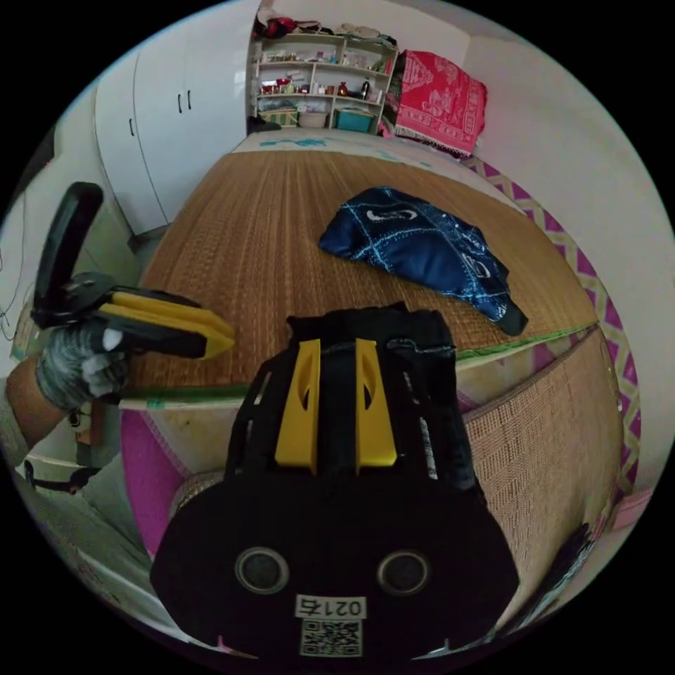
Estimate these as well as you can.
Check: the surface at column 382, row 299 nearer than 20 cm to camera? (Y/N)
N
